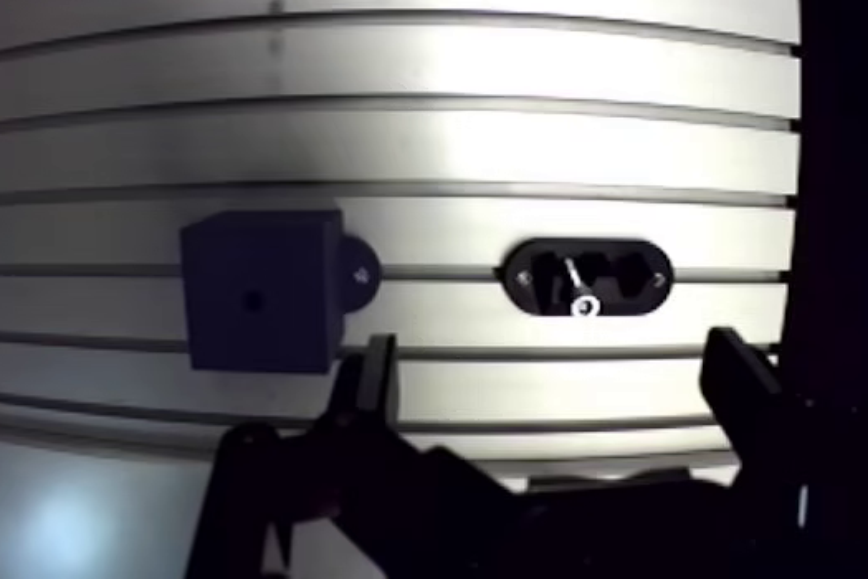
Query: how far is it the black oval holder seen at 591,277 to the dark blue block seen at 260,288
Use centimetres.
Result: 18 centimetres
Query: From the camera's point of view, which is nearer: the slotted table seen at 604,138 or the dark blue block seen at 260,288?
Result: the dark blue block
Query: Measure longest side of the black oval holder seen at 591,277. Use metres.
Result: 0.11 metres
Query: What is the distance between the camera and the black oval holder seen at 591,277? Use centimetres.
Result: 34 centimetres
